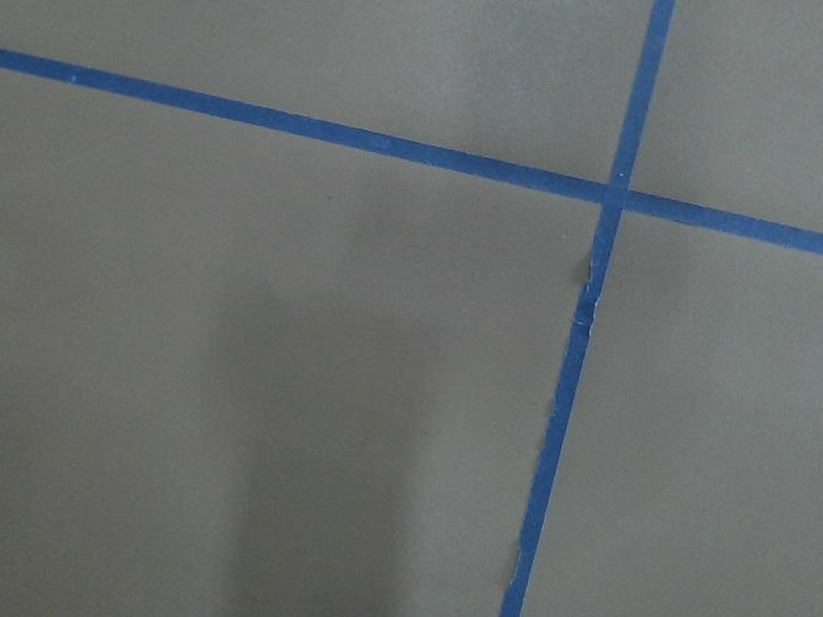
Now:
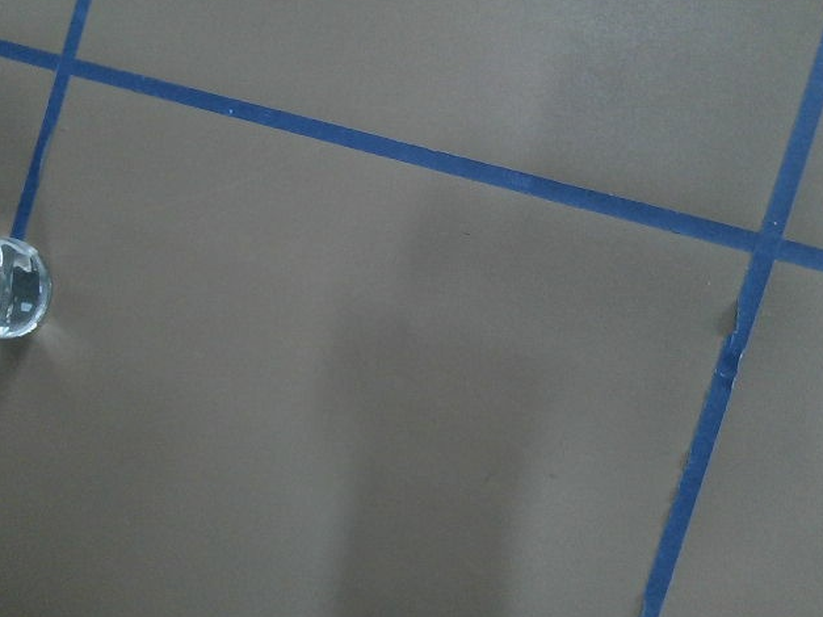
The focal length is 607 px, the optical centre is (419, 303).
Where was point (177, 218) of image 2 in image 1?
[21, 195]
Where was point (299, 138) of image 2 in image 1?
[149, 105]
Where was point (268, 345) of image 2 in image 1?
[129, 325]
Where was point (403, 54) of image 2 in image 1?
[254, 15]
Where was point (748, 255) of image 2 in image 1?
[599, 206]
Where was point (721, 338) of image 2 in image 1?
[577, 288]
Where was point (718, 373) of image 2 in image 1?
[576, 322]
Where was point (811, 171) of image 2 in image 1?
[652, 124]
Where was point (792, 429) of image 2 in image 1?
[645, 370]
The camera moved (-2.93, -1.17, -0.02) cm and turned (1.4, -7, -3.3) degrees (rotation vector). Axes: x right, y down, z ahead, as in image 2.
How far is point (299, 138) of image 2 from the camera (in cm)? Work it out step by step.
Match in image 1: (149, 105)
Lens distortion: small
Without the rotation = (149, 105) rotated by (-1.4, 7, 3.3) degrees = (246, 117)
Parallax in x = 246 - 299 = -53 px
Pixels from centre = 246 - 419 = -173 px
Depth = (focal length * move right - pixels from centre * move ahead) / parallax = (607 * (-2.93) - (-173) * (-0.02)) / (-53) = (-1778.51 - 3.46) / (-53) = -1781.97 / (-53) = 33.6 cm
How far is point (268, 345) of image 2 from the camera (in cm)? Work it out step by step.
Match in image 1: (129, 325)
Lens distortion: small
Without the rotation = (129, 325) rotated by (-1.4, 7, 3.3) degrees = (214, 325)
Parallax in x = 214 - 268 = -54 px
Pixels from centre = 214 - 419 = -205 px
Depth = (focal length * move right - pixels from centre * move ahead) / parallax = (607 * (-2.93) - (-205) * (-0.02)) / (-54) = (-1778.51 - 4.1) / (-54) = -1782.61 / (-54) = 33.0 cm
